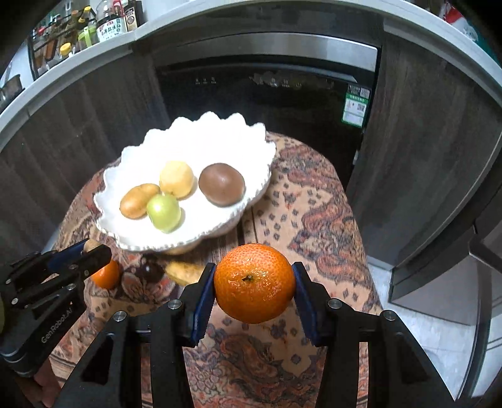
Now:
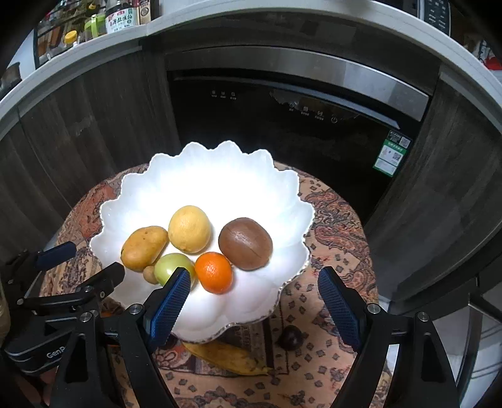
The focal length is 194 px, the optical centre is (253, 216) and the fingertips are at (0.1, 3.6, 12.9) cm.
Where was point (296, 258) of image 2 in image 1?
[262, 183]
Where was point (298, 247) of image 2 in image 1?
[263, 175]
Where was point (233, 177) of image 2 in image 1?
[213, 138]
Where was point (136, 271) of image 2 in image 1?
[132, 219]
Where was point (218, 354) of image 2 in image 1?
[194, 274]
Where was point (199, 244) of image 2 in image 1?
[183, 187]
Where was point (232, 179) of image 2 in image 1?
[213, 140]
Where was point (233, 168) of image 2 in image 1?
[212, 131]
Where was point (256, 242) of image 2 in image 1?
[227, 178]
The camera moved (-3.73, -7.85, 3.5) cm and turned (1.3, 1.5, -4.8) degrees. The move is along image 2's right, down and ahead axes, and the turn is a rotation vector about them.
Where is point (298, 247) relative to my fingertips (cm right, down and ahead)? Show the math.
Same point in image 1: (263, 175)
Lens distortion: small
With the camera's turn undone = (263, 175) rotated by (-1.3, -1.5, 4.8) degrees = (261, 180)
Disparity in y = 180 - 247 = -67 px
Pixels from centre = 180 - 216 = -36 px
Depth = (focal length · move down - pixels from centre · move ahead) / disparity = (194 · (-7.85) - (-36) · 3.5) / (-67) = (-1522.9 - (-126)) / (-67) = -1396.9 / (-67) = 20.8 cm
Right of the camera = (x - centre x) · depth / focal length = (298 - 253) · 20.8 / 194 = 4.8 cm
Down from the camera = (y - centre y) · depth / focal length = (247 - 216) · 20.8 / 194 = 3.3 cm
From the fingertips = (right, down, depth) - fingertips = (4.8, 3.3, 20.8) - (0.1, 3.6, 12.9) = (4.7, -0.3, 7.9) cm
Between the fingers? no
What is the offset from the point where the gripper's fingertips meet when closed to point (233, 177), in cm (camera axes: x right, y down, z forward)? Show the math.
Same point in image 1: (213, 138)
Lens distortion: too large to triangulate
Depth ≈ 29.6 cm
Right of the camera ≈ -3.2 cm
Down from the camera ≈ -6.1 cm
From the fingertips = (right, down, depth) - fingertips = (-3.2, -6.1, 29.6) - (0.1, 3.6, 12.9) = (-3.3, -9.7, 16.7) cm
Between the fingers? no
